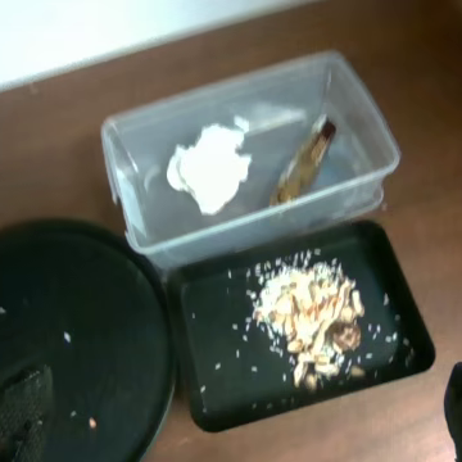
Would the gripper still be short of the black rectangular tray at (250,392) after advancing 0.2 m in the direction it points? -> Yes
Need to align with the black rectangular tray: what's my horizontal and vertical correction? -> 0.00 m right and 0.29 m down
